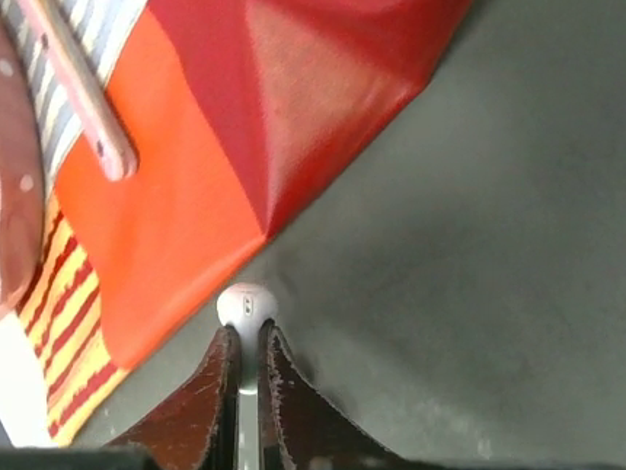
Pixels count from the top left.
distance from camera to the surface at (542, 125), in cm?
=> 11.2
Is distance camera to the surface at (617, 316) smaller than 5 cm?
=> No
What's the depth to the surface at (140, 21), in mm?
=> 172
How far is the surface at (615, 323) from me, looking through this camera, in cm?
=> 11.0
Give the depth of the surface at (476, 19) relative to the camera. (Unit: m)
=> 0.115
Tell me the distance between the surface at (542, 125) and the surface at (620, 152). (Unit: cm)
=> 1.4
